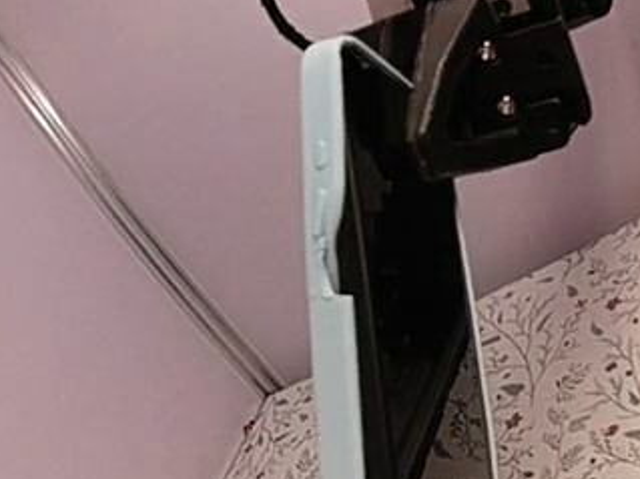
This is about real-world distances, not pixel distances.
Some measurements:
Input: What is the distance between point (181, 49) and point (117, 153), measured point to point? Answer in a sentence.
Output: Point (117, 153) lies at a distance from point (181, 49) of about 203 millimetres.
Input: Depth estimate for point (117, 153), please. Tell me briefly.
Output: Point (117, 153) has a depth from the camera of 984 millimetres.
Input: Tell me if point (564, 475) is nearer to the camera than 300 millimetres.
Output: Nope.
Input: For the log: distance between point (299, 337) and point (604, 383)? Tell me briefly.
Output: The distance separating point (299, 337) and point (604, 383) is roughly 560 millimetres.
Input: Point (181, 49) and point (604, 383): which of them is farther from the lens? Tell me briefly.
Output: For point (181, 49) versus point (604, 383), the deeper object is point (181, 49).
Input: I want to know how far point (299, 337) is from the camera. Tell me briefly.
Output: The depth of point (299, 337) is 1046 millimetres.
